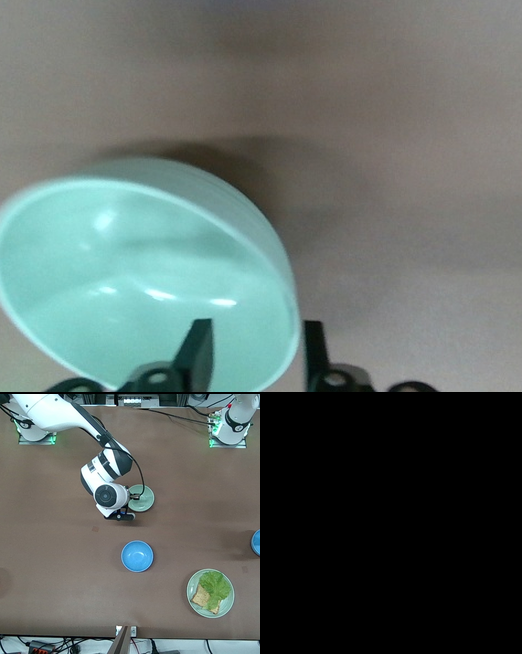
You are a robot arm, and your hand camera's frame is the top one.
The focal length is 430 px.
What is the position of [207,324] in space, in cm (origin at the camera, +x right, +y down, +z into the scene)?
(-1.9, 4.6, 15.6)

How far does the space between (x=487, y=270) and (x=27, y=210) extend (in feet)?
0.712

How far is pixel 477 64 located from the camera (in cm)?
15.9

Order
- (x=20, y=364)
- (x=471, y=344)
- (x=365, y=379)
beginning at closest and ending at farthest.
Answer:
(x=365, y=379), (x=471, y=344), (x=20, y=364)

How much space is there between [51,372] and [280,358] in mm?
237

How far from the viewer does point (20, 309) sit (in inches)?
7.63

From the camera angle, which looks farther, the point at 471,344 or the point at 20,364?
the point at 20,364

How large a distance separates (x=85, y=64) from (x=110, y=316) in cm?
12.4

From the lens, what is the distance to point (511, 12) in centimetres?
14.7

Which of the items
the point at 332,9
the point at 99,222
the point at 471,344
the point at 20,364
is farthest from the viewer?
the point at 20,364

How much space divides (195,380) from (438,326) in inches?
6.22

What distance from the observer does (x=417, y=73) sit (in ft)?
0.542

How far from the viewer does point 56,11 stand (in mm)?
181

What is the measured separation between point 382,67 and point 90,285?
0.174 m

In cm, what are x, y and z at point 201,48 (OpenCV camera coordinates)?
(-2.4, -6.1, 17.7)

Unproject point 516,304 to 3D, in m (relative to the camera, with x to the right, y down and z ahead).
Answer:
(0.136, 0.058, 0.218)

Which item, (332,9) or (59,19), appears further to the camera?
(59,19)

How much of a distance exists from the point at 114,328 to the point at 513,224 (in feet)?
0.664

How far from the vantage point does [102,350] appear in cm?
21.6

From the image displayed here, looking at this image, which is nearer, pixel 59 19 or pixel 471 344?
pixel 59 19

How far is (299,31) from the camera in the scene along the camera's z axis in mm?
166

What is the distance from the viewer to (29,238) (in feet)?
0.630

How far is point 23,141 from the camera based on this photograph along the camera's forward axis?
0.726 feet
